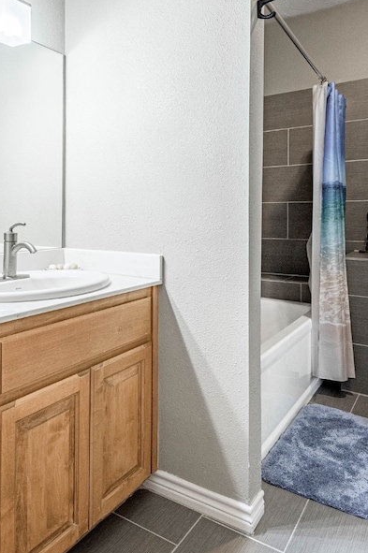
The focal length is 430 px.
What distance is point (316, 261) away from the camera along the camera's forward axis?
2607 mm

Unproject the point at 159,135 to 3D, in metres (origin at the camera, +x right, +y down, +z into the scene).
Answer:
(-0.09, -0.54, 1.58)

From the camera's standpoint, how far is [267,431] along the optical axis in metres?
2.05

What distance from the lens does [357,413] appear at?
2.48 metres

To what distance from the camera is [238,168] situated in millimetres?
1442

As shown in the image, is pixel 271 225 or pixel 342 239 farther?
pixel 271 225

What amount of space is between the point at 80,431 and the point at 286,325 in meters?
1.82

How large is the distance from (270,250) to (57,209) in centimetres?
184

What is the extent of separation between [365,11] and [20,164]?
101 inches

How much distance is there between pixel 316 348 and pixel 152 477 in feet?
4.30

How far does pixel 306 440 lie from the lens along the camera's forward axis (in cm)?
213

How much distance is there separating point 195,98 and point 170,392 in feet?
3.57

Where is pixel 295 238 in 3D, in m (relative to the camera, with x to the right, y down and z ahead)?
(0.79, -0.29, 3.15)

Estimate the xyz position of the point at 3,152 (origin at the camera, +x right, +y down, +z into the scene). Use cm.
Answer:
(-71, -49, 161)

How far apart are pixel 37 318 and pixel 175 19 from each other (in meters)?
1.16

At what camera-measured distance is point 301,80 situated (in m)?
3.04

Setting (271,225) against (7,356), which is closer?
(7,356)

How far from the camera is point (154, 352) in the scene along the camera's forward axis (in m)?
1.67

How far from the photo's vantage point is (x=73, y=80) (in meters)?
1.78

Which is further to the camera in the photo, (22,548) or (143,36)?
(143,36)

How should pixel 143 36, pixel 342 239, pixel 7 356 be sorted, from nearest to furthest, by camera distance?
pixel 7 356 → pixel 143 36 → pixel 342 239

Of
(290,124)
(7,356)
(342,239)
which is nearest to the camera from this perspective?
(7,356)

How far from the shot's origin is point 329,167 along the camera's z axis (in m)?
2.50
